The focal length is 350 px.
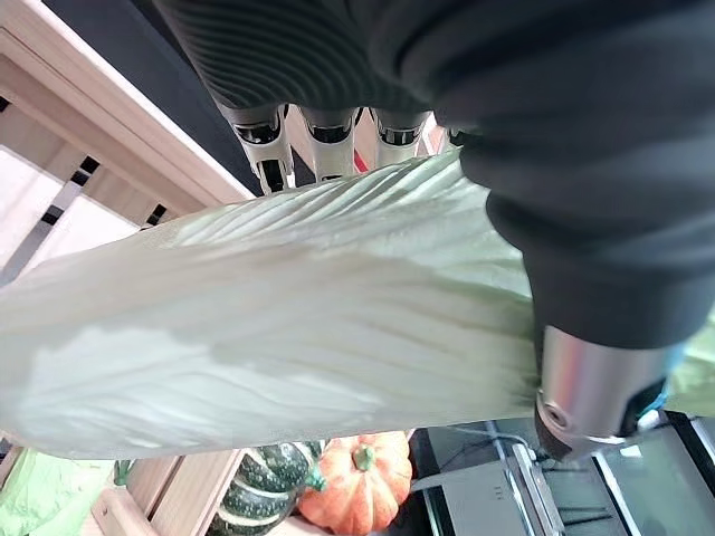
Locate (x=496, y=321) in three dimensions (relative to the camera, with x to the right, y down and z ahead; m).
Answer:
(0.030, 0.007, 0.081)

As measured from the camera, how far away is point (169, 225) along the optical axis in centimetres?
10.6

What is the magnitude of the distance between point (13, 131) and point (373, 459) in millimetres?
634

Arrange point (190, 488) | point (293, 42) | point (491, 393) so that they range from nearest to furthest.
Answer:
point (293, 42) → point (491, 393) → point (190, 488)

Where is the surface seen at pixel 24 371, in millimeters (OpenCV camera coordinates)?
(-109, 26, 112)

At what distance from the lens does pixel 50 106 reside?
12.65 inches

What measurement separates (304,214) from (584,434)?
0.264 feet

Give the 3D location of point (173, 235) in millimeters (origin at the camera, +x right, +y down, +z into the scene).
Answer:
(-55, -15, 100)

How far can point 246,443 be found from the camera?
107 millimetres

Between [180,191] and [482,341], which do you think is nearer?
[482,341]

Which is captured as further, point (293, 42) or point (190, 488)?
point (190, 488)

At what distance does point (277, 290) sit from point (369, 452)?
2.005ft

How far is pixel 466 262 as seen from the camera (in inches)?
3.12

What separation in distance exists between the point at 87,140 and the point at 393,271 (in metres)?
0.41

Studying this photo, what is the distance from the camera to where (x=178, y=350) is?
9.2 cm

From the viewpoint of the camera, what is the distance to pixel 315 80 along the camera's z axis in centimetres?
7.8

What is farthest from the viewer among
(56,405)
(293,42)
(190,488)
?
(190,488)

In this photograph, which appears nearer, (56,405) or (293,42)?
(293,42)

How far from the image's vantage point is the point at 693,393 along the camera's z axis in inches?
3.50

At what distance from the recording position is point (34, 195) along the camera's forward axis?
0.33m

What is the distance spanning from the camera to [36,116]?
0.32 metres

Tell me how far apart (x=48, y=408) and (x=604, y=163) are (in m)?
0.16
